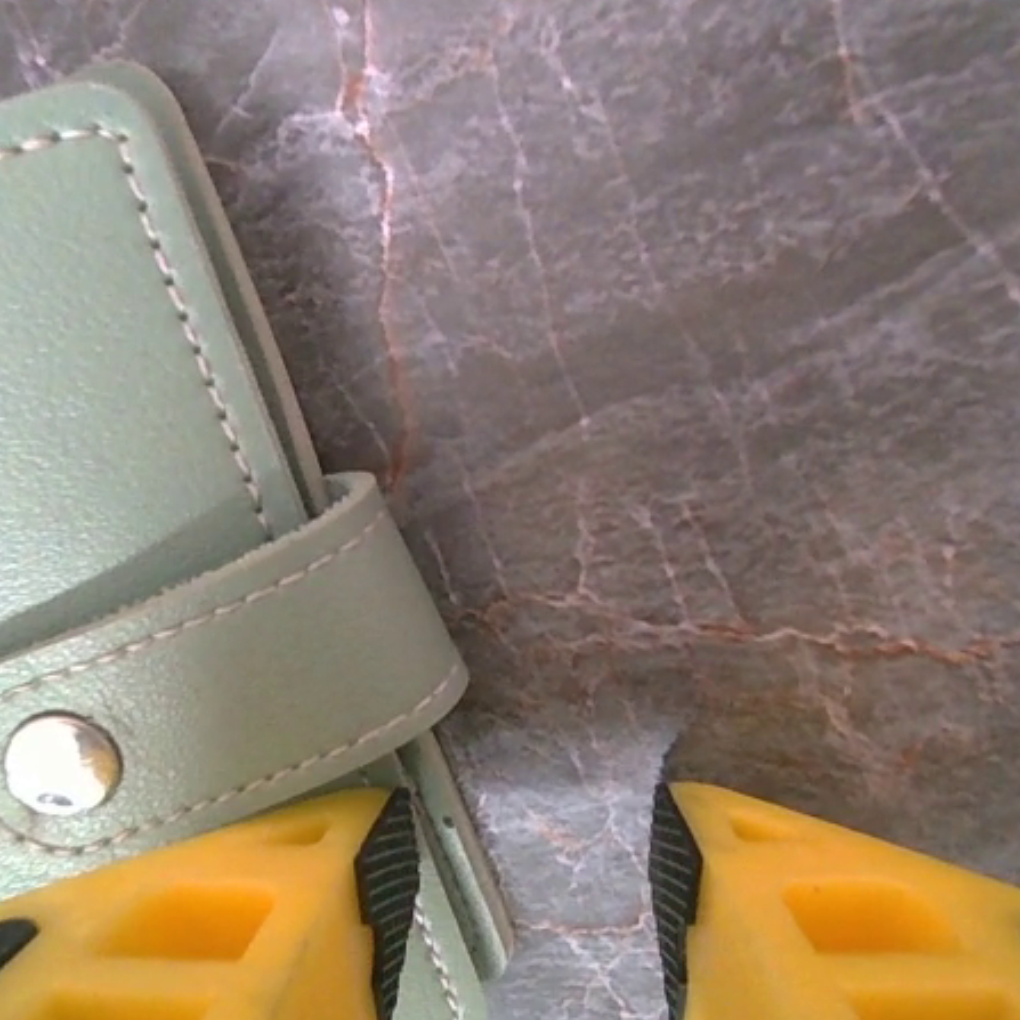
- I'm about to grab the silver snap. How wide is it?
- 1.2cm.
